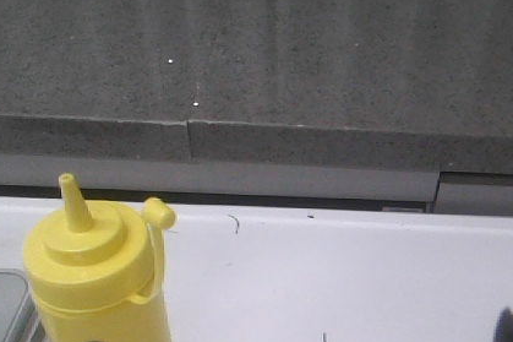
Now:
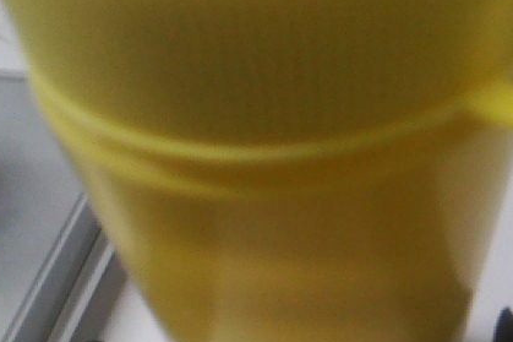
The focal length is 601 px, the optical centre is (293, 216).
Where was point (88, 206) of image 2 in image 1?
[13, 331]
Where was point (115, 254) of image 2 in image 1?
out of view
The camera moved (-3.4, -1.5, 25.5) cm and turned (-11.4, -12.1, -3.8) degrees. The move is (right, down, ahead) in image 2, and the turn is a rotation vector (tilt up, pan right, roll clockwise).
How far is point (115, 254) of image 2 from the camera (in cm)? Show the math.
In image 1: out of view, so can't triangulate
Estimated depth ≈ 21.4 cm
